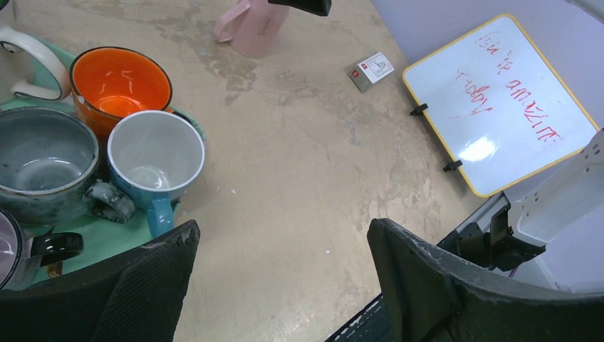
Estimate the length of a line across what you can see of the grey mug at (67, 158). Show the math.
Physical size: about 9.4 cm
Endpoints: (67, 114), (67, 220)
Size in the image = 220 - 114 = 106 px
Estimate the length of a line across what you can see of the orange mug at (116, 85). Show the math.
Physical size: about 9.1 cm
Endpoints: (75, 110), (154, 62)
Size in the image = sqrt((154 - 75)^2 + (110 - 62)^2) = 92 px
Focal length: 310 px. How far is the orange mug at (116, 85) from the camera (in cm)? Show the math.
Distance from the camera = focal length * physical size / size in the image = 310 * 9.1 / 92 = 30.7 cm
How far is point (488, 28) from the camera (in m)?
0.698
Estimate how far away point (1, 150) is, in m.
0.262
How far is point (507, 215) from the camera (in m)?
0.509
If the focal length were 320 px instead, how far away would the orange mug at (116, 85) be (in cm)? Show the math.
Distance from the camera = focal length * physical size / size in the image = 320 * 9.1 / 92 = 31.7 cm
